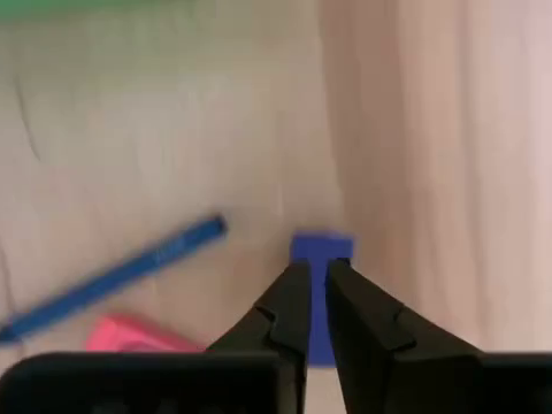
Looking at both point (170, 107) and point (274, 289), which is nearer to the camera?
point (274, 289)

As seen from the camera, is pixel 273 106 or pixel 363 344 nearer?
pixel 363 344

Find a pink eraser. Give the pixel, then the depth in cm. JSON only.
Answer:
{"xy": [128, 336], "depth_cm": 13.5}

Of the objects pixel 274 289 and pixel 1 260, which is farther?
pixel 1 260

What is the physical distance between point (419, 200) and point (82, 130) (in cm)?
12.3

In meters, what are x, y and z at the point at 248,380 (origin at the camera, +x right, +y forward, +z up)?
(-0.002, 0.035, -0.016)

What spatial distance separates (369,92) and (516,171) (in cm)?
6.8

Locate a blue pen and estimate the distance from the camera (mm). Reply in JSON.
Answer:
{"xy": [105, 283], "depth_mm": 132}

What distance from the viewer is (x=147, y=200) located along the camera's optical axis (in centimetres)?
13.2

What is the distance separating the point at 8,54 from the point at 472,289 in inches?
7.36

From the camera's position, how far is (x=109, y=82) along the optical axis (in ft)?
0.41

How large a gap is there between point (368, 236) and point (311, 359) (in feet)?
0.17

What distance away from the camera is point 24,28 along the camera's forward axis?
0.12 m

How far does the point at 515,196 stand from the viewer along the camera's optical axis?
0.473 ft

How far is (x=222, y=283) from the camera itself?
138 millimetres

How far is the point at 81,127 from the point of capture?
12.7cm

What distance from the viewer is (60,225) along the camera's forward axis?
13.0 cm

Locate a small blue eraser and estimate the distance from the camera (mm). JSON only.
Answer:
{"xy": [321, 246], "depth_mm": 133}

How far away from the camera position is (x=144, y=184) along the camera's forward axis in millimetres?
131

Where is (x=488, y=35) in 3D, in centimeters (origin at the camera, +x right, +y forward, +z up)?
(8.0, 13.6, 6.4)
